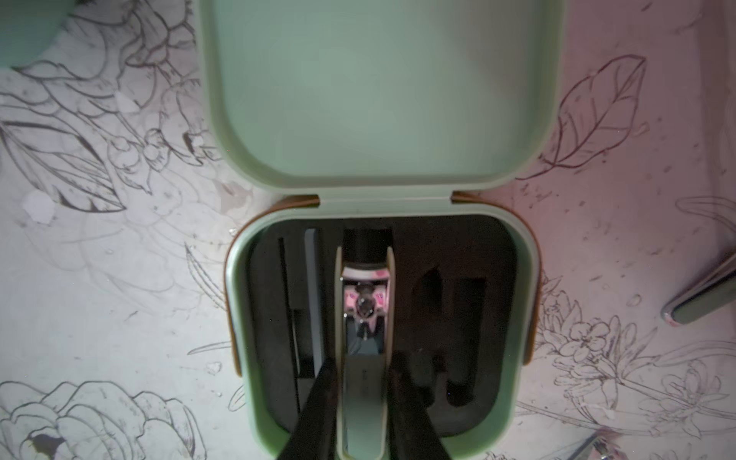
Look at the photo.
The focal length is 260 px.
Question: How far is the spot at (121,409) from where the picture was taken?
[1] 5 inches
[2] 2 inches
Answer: 1

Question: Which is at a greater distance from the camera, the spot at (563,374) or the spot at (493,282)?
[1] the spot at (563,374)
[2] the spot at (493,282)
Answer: 1

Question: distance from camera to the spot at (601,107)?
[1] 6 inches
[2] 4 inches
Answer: 2

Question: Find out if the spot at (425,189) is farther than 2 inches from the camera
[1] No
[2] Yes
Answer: 2

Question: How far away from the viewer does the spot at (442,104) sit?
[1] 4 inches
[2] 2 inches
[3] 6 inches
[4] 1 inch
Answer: 1

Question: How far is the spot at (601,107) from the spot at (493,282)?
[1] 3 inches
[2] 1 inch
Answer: 1

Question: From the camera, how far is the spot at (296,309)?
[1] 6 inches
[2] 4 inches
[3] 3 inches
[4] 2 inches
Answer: 2

